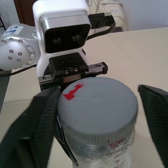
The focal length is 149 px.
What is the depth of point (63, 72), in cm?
14.4
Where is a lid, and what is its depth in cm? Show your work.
Position in the image: (96, 100)
Edge pixels: (58, 110), (137, 110)
Apparent size = 137 - 58 = 79 px
True size ~ 4.5 cm
Distance = focal length * true size / apparent size = 149 * 4.5 / 79 = 8.5 cm
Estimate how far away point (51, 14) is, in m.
0.116
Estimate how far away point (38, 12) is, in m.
0.115
